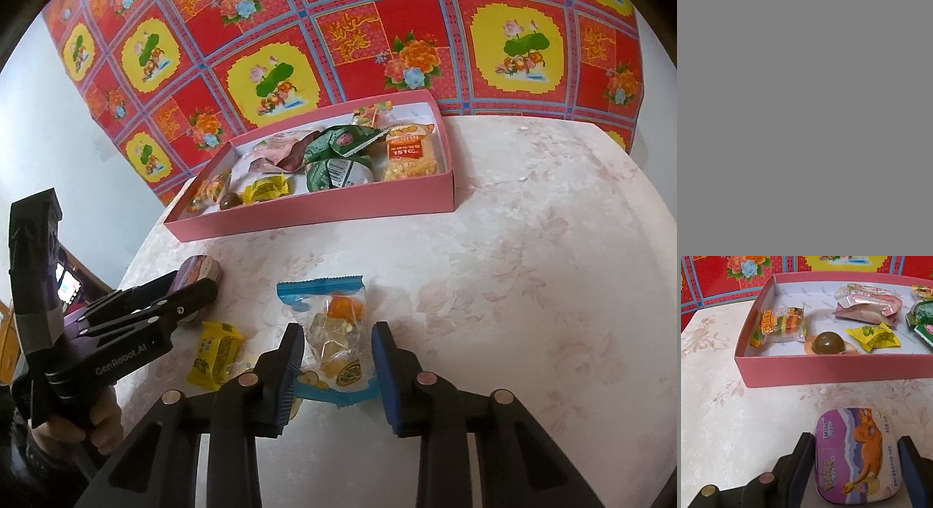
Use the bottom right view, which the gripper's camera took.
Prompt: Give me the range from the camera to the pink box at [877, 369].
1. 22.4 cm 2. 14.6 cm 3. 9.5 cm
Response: 2. 14.6 cm

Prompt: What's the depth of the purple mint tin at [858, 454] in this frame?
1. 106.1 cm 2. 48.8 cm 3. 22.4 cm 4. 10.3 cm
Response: 4. 10.3 cm

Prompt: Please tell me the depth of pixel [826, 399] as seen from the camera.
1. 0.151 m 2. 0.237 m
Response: 1. 0.151 m

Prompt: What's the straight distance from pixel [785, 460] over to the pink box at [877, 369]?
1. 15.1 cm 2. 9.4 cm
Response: 2. 9.4 cm

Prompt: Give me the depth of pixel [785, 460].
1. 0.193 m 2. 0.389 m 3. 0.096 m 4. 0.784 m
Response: 3. 0.096 m

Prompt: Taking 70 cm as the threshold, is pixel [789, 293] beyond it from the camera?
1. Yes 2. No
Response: 2. No

